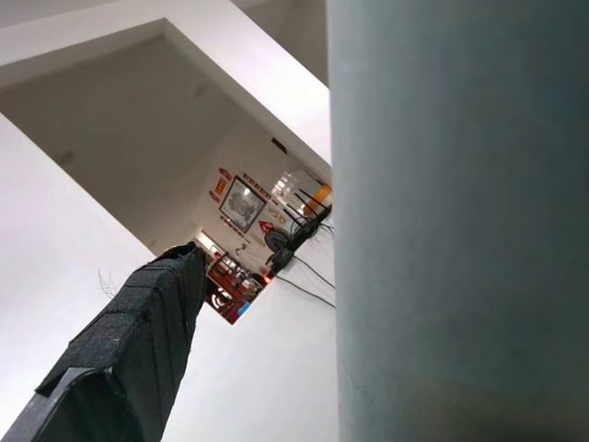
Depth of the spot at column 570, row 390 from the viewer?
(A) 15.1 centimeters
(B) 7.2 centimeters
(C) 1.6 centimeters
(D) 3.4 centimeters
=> B
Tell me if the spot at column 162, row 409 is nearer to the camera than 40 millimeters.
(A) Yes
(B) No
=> B
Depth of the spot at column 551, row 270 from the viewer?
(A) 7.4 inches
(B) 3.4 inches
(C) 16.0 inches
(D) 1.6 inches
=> B
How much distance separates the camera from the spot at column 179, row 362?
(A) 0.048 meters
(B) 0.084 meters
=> B
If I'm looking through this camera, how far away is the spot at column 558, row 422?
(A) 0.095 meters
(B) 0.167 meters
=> A
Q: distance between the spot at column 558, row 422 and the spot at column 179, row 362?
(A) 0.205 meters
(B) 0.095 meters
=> B
